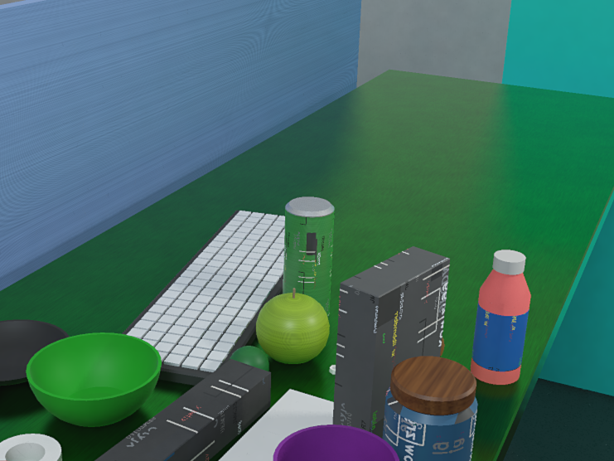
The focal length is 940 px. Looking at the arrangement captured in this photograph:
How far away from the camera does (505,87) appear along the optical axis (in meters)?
2.12

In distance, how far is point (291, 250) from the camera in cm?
100.9

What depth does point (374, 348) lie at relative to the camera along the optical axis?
0.71 m

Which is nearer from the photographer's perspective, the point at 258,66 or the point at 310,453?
the point at 310,453

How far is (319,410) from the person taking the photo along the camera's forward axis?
2.768 feet

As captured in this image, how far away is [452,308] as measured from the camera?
3.569ft

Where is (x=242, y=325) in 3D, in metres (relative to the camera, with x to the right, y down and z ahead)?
(-0.069, 0.101, 0.996)

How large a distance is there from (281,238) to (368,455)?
562mm

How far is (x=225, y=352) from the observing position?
0.94 meters

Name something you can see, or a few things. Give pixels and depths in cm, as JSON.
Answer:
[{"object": "can", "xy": [309, 248], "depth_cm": 99.9}, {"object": "jar", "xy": [431, 420], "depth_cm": 65.9}, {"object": "keyboard", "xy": [215, 298], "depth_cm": 105.2}]

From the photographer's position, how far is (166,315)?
1011 millimetres

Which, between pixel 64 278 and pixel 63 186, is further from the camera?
pixel 63 186

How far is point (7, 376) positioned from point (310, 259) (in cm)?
32.9

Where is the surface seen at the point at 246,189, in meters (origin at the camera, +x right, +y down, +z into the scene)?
(-0.093, -0.063, 1.438)

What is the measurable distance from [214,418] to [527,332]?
40.8cm

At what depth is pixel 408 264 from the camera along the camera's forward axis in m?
0.74

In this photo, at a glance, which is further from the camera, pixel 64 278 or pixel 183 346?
pixel 64 278
